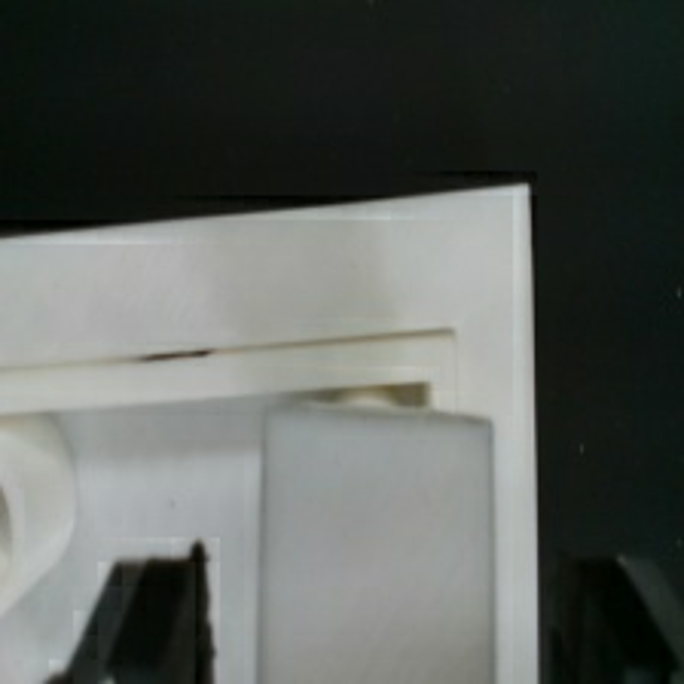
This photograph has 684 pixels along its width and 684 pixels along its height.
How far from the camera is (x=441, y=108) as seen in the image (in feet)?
0.510

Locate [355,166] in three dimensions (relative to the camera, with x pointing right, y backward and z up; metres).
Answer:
(0.003, -0.158, 0.031)

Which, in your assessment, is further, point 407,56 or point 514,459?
point 407,56

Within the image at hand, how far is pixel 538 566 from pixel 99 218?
16.1 cm

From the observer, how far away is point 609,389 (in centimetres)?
15.7

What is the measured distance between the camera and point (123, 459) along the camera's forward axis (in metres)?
0.161

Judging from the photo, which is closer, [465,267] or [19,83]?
[465,267]

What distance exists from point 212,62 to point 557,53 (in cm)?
11.1

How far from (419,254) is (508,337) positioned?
27 mm

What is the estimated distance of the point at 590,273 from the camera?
0.156m

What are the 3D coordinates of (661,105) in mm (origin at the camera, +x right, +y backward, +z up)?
(99, -152, 41)

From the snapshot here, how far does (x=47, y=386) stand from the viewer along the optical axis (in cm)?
13.6

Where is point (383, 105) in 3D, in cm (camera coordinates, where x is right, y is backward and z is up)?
(1.2, -15.6, 4.2)

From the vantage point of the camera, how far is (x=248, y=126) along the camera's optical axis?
0.520ft

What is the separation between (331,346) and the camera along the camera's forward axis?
0.433 ft

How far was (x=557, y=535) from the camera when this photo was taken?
0.526ft

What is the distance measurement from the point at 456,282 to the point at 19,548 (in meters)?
0.129

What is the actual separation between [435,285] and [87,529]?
0.124 metres

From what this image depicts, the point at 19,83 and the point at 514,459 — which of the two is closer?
the point at 514,459

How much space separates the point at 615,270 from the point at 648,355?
19mm

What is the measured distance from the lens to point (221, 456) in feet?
0.526
